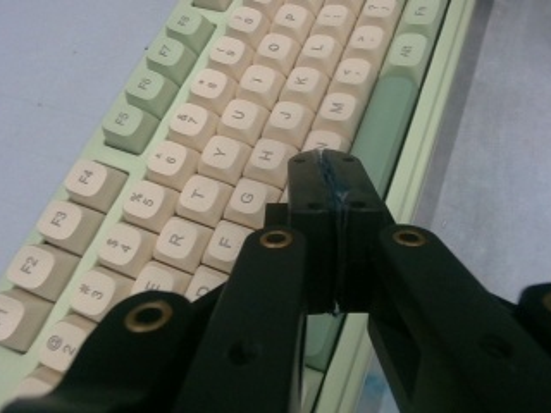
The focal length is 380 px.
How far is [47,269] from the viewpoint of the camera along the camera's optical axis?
141 millimetres

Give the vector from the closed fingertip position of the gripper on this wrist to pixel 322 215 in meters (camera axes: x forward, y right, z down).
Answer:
(-0.023, -0.002, 0.007)

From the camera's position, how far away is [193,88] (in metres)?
0.162

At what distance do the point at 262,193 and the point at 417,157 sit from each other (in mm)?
62

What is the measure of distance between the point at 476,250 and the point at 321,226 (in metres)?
0.091

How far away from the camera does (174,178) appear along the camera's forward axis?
149 millimetres

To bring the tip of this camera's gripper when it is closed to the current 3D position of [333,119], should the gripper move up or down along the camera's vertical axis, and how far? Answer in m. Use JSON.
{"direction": "up", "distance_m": 0.030}

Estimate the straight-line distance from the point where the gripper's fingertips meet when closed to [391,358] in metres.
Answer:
0.050

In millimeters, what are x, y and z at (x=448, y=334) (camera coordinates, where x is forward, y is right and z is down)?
(53, 25, 19)

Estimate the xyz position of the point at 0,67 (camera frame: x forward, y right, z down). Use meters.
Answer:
(0.259, -0.181, -0.092)

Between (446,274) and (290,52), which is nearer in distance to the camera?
(446,274)

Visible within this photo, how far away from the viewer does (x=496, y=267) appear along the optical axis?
0.138 m

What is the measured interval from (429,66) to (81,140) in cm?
18.6

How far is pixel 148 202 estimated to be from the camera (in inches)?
5.74

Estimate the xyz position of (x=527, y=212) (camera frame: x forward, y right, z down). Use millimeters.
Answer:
(143, 102, 2)

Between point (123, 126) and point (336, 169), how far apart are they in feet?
0.331

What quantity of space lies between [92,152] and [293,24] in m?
0.106

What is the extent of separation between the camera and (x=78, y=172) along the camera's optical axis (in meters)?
0.154

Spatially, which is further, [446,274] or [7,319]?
[7,319]

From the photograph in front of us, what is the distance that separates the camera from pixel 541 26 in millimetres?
176

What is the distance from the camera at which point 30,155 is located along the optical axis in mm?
220

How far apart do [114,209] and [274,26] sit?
107mm

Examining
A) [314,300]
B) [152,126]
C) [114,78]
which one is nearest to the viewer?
[314,300]

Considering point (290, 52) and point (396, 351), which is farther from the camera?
point (290, 52)

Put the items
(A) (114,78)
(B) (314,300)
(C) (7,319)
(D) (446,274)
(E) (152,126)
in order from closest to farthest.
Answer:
(D) (446,274), (B) (314,300), (C) (7,319), (E) (152,126), (A) (114,78)

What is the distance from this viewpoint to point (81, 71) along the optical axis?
240 mm

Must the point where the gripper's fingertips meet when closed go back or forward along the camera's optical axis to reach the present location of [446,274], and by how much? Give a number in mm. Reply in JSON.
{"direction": "back", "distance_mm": 42}
